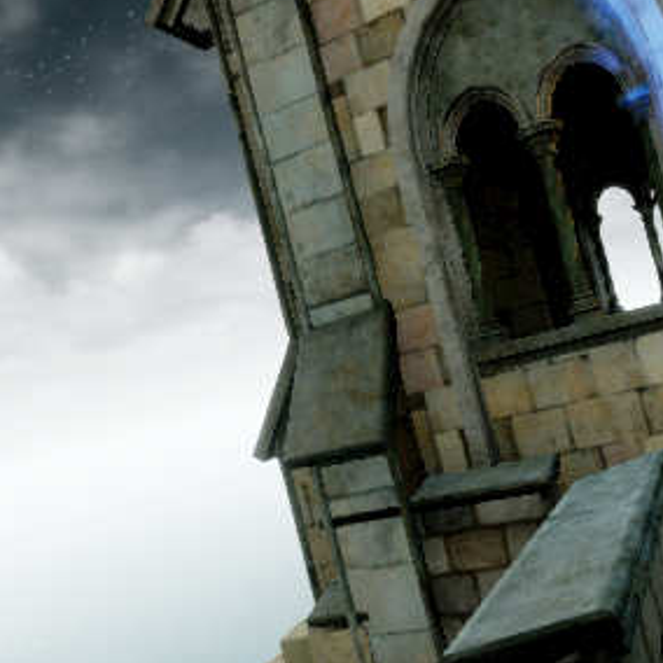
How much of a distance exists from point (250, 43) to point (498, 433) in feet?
13.4

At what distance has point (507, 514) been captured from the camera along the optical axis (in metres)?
5.50

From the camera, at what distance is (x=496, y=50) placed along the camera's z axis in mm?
5980

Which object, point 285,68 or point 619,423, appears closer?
point 619,423

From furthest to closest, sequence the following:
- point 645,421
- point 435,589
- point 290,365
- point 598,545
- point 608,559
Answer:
point 290,365 → point 435,589 → point 645,421 → point 598,545 → point 608,559

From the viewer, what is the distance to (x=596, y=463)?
18.5 feet

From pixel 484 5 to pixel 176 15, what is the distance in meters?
3.73

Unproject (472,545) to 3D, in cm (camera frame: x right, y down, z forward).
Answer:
(112, 166, 565)

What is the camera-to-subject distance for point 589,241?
11.4 metres

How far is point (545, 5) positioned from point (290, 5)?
223 centimetres

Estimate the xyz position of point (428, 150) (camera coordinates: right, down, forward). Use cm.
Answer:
(84, -151, 628)

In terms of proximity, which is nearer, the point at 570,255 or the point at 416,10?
the point at 570,255

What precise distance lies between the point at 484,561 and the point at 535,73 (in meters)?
3.84

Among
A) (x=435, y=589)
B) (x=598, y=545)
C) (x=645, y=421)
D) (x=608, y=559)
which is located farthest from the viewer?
(x=435, y=589)

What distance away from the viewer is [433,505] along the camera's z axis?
5741 millimetres

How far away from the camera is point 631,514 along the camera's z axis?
10.9 ft

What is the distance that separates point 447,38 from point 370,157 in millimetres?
1149

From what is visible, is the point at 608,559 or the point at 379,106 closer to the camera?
the point at 608,559

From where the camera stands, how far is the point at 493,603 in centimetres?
295

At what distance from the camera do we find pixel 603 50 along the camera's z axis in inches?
218

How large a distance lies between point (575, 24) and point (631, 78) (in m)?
0.64

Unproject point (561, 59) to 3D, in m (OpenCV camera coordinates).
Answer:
(1.81, -2.11, 5.72)

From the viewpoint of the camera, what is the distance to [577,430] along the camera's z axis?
570 centimetres
